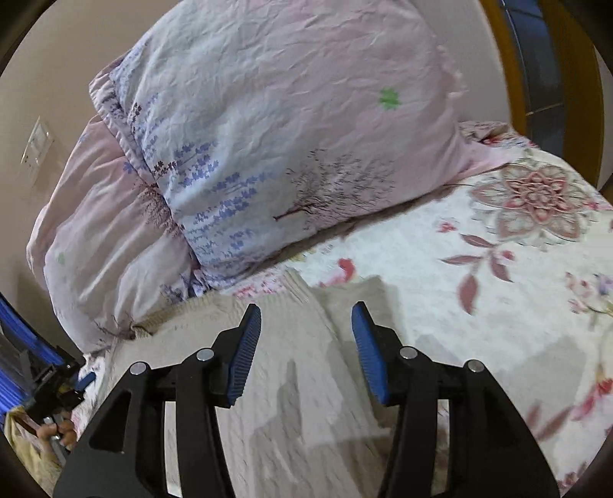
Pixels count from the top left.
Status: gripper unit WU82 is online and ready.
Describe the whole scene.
A black gripper with blue-tipped jaws reaches over a bed with a white and pink floral cover. A beige cloth lies in front of two pillows with a floral print. At the left edge, a hand is near a dark device, with something bright blue behind it.
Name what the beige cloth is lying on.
A bed with a floral cover
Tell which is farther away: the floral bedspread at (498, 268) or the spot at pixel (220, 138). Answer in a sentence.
From the camera's viewpoint, the farther of the floral bedspread at (498, 268) and the spot at pixel (220, 138) is the spot at pixel (220, 138).
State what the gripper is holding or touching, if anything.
The gripper's jaws are open and reach over a beige cloth, but it doesn't clearly have a grip on anything.
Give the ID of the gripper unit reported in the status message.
WU82
